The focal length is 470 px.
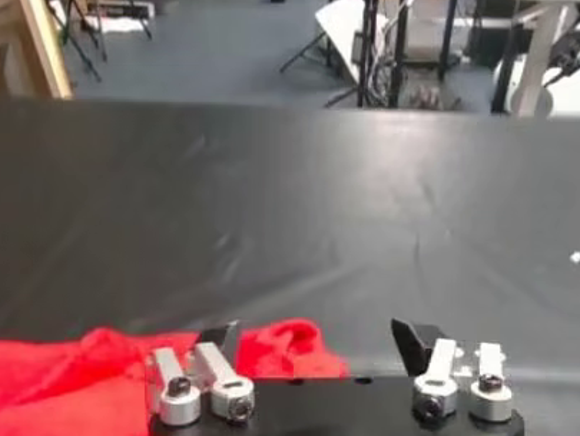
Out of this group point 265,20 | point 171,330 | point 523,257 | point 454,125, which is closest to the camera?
point 171,330

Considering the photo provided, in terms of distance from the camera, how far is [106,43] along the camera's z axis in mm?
3941

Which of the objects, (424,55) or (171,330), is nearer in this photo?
(171,330)

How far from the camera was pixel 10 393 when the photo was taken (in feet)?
0.711

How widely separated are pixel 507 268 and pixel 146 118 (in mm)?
391

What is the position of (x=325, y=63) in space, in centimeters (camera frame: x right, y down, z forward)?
(26.2, -112.1, 344.1)

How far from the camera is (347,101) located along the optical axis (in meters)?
2.793

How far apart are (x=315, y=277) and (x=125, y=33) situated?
4.502m

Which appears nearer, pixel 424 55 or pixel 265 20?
pixel 424 55

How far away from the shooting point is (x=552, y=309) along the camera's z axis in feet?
0.912

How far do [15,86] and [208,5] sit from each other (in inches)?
180.25

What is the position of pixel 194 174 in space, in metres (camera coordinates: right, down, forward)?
(-0.083, -0.038, 0.413)

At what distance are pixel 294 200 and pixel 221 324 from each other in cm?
13.9

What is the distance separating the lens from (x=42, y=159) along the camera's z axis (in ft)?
1.435

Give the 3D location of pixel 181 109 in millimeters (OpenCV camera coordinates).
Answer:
(-123, -122, 534)

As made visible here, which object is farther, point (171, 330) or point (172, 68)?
point (172, 68)

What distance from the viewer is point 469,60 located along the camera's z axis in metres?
3.474

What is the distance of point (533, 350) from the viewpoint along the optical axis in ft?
0.830

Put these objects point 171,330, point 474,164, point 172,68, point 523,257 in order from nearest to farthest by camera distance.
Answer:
point 171,330, point 523,257, point 474,164, point 172,68

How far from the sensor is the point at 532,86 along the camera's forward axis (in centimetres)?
147.1

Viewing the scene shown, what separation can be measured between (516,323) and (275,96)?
275.1 centimetres

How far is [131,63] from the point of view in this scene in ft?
11.479
